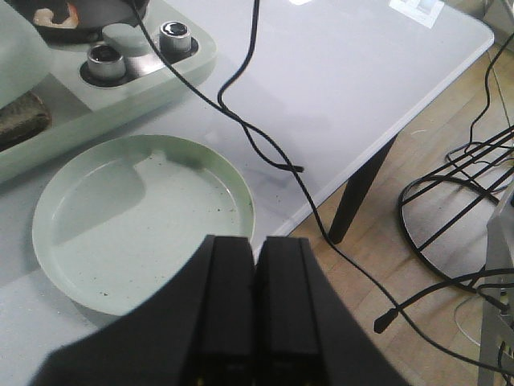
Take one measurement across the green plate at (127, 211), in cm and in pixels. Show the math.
Physical span ~ 18.5 cm
Edge pixels: (43, 269), (225, 159)
Apparent span = sqrt((225 - 43)**2 + (269 - 159)**2) = 213 px
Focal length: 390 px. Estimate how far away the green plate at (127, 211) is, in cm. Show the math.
Depth = focal length * physical span / apparent span = 390 * 18.5 / 213 = 33.9 cm
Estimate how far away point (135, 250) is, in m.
0.341
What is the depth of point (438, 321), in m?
1.223
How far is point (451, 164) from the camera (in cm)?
150.7
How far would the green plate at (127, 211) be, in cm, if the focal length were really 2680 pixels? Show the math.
Depth = focal length * physical span / apparent span = 2680 * 18.5 / 213 = 232.8 cm
